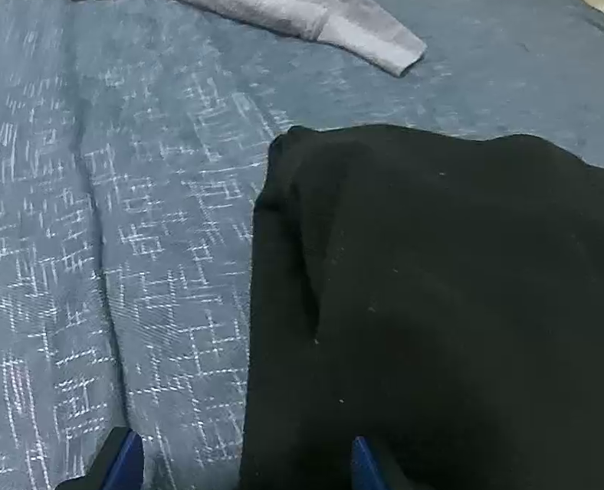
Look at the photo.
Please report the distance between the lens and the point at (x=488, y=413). around 10.9 cm
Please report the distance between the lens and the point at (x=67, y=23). around 33.1 cm
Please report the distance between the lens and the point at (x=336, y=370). around 12.5 cm
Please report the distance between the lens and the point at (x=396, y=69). around 36.2 cm
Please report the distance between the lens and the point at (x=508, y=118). around 37.1 cm
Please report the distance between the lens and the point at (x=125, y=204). around 20.7 cm
